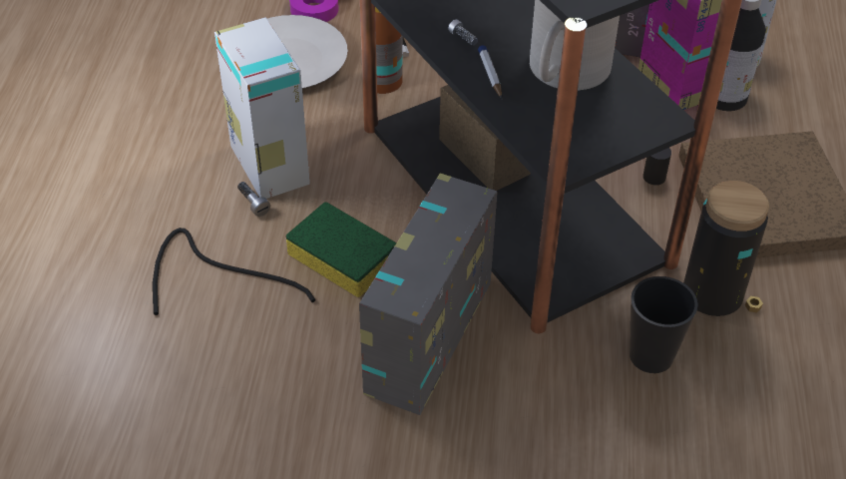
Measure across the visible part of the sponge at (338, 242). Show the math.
True size ≈ 7.6 cm
Edge pixels: (319, 274), (353, 218)
Size in pixels = sqrt((353 - 319)^2 + (274 - 218)^2) = 66 px
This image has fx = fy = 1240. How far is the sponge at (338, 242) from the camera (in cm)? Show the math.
Depth = focal length * true size / size in pixels = 1240 * 7.6 / 66 = 142.8 cm
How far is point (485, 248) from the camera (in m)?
1.329
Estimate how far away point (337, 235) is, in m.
1.412
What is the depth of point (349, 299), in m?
1.390
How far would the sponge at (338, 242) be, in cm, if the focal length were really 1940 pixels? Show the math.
Depth = focal length * true size / size in pixels = 1940 * 7.6 / 66 = 223.4 cm
